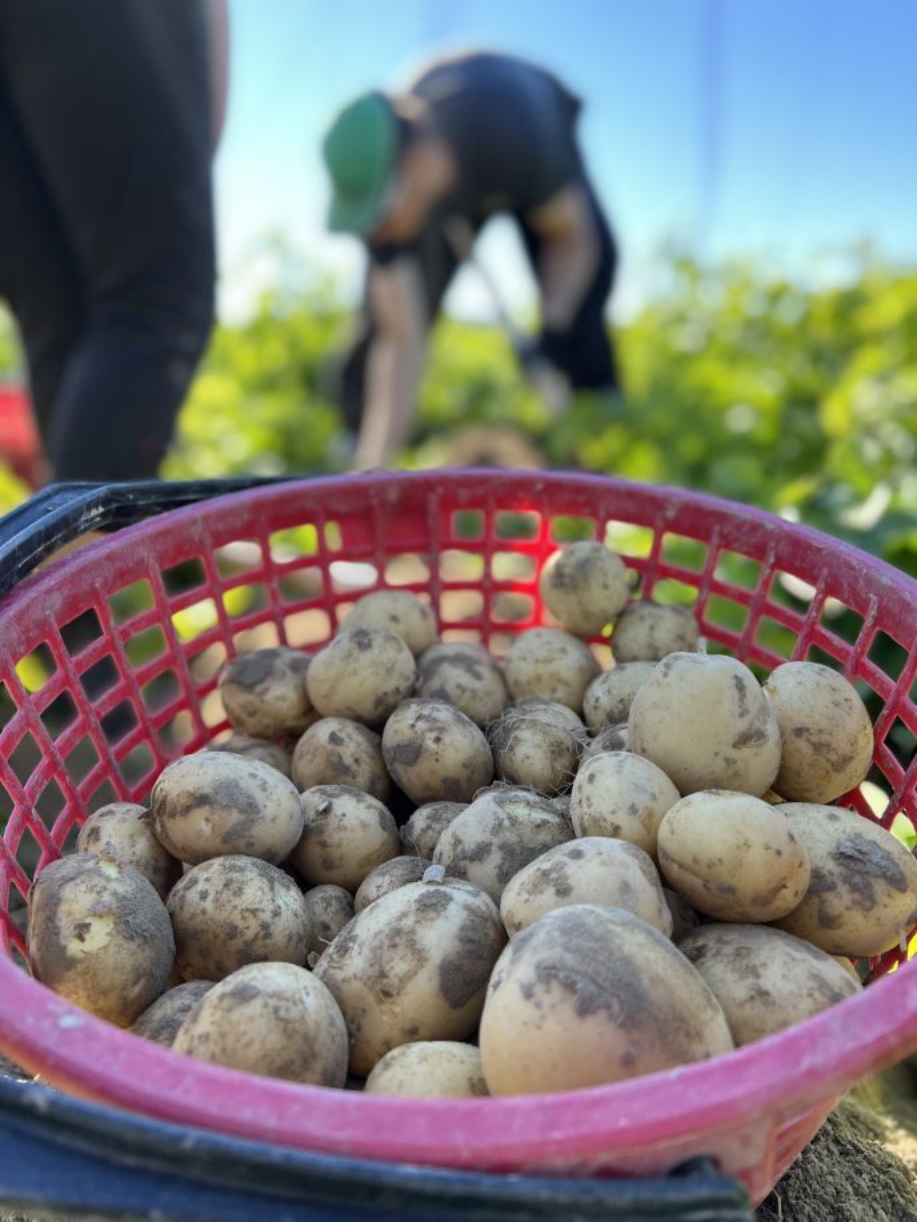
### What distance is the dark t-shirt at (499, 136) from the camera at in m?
3.07 m

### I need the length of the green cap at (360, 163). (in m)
0.25 m

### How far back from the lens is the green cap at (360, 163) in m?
2.93 m

